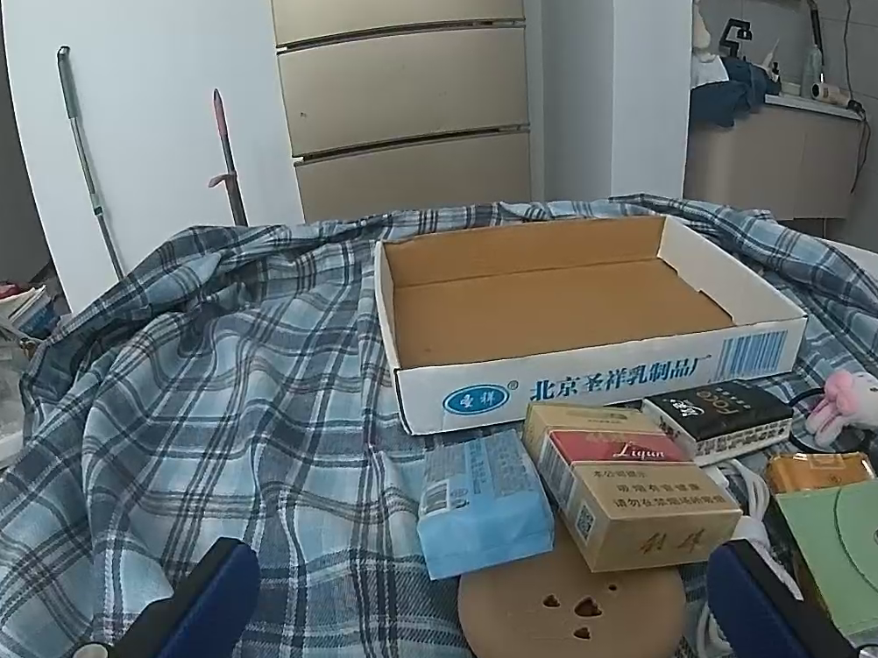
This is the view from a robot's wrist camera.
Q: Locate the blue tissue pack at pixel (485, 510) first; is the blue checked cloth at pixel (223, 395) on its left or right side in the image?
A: left
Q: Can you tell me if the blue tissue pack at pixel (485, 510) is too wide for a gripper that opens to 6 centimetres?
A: no
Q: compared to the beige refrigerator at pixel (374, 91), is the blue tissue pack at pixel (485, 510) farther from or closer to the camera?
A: closer
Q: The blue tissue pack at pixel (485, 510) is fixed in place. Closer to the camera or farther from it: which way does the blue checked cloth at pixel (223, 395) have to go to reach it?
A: closer
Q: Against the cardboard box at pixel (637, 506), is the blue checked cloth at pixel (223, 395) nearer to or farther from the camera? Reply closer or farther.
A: farther
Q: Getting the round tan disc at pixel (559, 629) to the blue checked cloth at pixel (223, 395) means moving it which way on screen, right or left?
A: left
